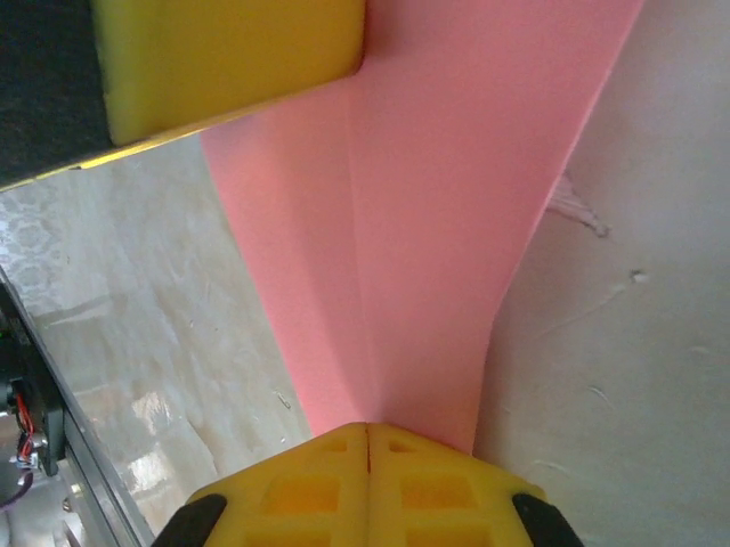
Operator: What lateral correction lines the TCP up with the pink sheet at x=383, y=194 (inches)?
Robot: Right by 0.1 inches.
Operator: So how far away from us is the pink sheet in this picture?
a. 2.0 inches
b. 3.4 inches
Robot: b
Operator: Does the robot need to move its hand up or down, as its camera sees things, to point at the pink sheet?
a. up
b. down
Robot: a
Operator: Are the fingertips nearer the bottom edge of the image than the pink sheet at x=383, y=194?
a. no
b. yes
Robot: b
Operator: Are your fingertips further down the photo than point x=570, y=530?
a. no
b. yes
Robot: a
